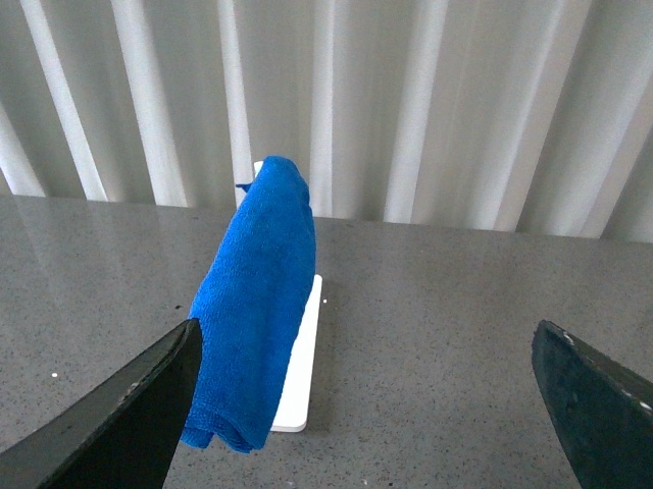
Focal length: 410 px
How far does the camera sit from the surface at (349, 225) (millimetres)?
735 millimetres.
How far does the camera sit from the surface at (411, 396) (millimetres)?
418 millimetres.
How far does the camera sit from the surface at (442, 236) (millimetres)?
712 millimetres.
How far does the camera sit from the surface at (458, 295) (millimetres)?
568 millimetres.
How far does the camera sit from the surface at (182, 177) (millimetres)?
731 millimetres.
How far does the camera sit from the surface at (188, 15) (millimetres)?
609 millimetres.
